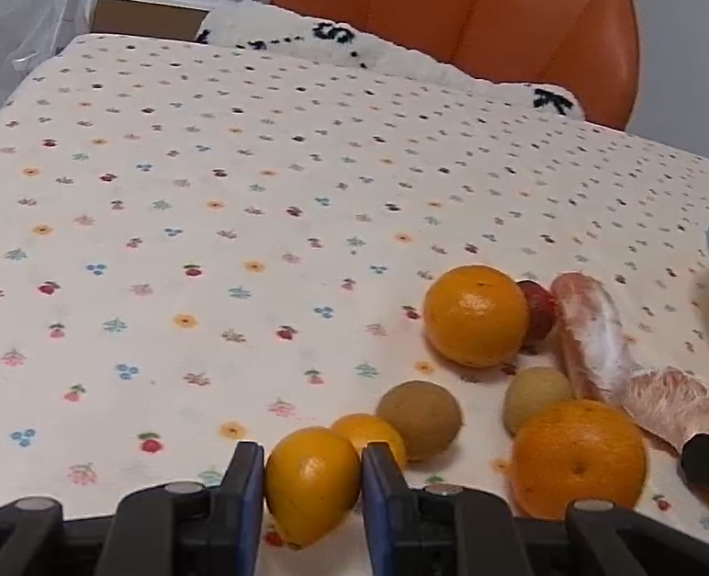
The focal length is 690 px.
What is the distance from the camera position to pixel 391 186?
0.376m

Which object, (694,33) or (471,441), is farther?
(694,33)

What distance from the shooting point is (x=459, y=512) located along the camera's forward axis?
3.97 inches

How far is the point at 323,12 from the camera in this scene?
2.744ft

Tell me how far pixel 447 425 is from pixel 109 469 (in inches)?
4.05

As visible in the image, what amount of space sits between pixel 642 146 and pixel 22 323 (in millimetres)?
563

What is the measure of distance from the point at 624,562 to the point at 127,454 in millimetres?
148

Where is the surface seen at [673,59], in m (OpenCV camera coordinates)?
(0.805, -0.572, 1.517)

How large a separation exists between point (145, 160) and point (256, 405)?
169 mm

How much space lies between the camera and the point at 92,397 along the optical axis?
19.9 cm

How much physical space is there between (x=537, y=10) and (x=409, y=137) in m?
0.512

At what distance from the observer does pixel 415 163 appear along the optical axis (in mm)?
410

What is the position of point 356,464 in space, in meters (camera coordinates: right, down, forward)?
(0.001, 0.039, 0.150)

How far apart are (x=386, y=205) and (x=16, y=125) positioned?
20.3 centimetres

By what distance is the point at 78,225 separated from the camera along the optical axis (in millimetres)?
270

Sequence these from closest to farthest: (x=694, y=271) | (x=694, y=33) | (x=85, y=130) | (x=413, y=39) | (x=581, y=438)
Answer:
(x=581, y=438), (x=85, y=130), (x=694, y=271), (x=413, y=39), (x=694, y=33)

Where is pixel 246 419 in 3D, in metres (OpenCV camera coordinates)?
(-0.034, 0.041, 0.212)

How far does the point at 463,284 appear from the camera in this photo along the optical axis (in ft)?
0.826

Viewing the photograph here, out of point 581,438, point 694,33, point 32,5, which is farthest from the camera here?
point 694,33

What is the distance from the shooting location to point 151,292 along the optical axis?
0.814 feet

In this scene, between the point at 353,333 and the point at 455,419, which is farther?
the point at 353,333

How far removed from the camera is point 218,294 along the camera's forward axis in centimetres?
25.7

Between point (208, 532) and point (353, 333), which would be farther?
point (353, 333)
